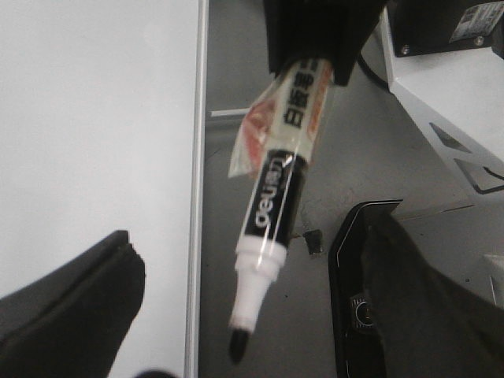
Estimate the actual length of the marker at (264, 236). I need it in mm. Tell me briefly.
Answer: Around 99mm, longest side.
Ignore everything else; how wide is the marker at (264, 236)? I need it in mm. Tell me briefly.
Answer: 15mm
